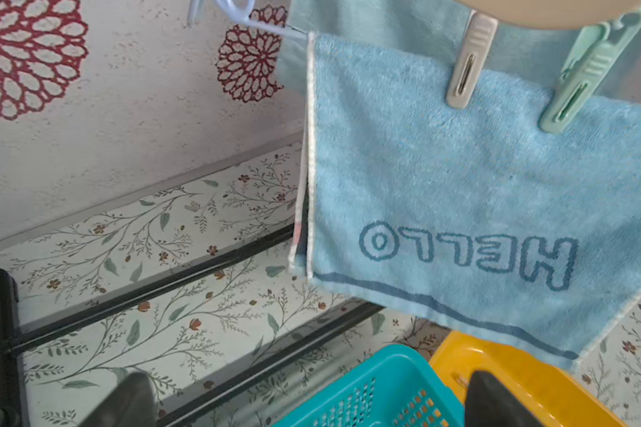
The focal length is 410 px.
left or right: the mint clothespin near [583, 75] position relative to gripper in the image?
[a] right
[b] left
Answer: [a] right
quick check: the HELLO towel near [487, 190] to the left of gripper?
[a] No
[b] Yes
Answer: [a] No
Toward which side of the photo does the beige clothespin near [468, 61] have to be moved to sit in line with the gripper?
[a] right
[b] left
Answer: [b] left
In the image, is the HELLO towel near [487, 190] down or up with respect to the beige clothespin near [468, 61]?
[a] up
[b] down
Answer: [b] down
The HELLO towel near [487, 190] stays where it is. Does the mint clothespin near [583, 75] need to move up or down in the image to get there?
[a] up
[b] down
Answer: [b] down
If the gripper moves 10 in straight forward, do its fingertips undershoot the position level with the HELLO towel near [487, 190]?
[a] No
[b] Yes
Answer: [a] No
